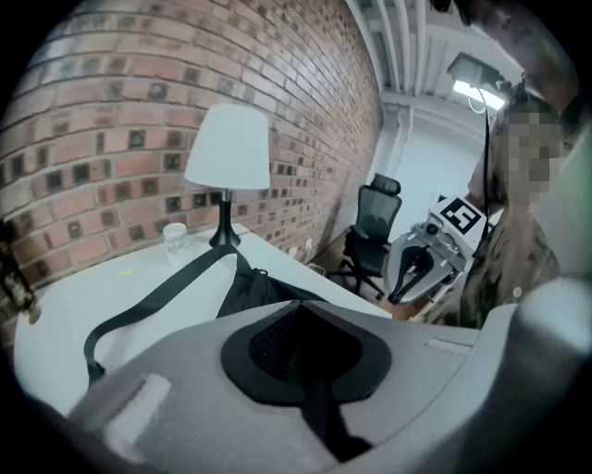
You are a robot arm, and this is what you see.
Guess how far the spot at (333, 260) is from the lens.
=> Relative to the camera, the spot at (333, 260) sits at a depth of 179 cm.
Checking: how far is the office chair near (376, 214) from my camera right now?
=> The office chair near (376, 214) lies at roughly 135 cm from the camera.
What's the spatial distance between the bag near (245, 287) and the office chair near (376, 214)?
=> The office chair near (376, 214) lies at a distance from the bag near (245, 287) of about 147 cm.
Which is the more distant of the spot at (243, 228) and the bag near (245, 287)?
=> Of the two, the spot at (243, 228) and the bag near (245, 287), the farther is the spot at (243, 228).
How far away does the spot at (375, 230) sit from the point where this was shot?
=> Relative to the camera, the spot at (375, 230) sits at a depth of 139 cm.
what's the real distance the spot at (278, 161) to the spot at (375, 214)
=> In the real scene, the spot at (278, 161) and the spot at (375, 214) are separated by 118 cm, point to point.
